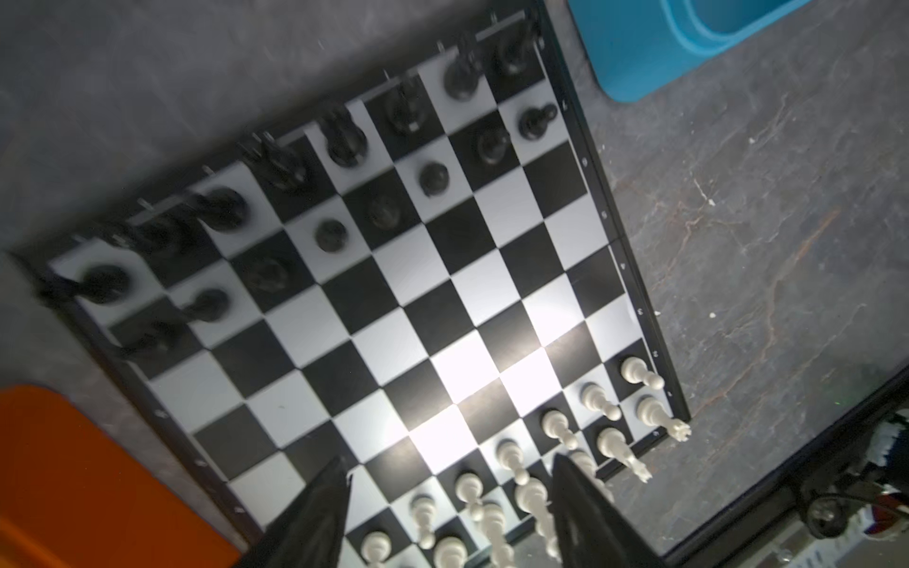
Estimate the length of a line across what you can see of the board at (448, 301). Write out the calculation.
Real size ≈ 27.7 cm
Opposite edges: (170, 446), (616, 214)
Apparent size = √((616 - 170)² + (446 - 214)²) = 503 px
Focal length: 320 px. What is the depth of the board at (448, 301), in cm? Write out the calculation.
Distance from the camera = focal length × real size / apparent size = 320 × 27.7 / 503 = 17.6 cm
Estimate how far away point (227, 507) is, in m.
0.18
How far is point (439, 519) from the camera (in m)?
0.20
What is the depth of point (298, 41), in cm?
16.4
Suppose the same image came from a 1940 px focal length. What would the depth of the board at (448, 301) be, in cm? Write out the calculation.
Distance from the camera = focal length × real size / apparent size = 1940 × 27.7 / 503 = 106.8 cm
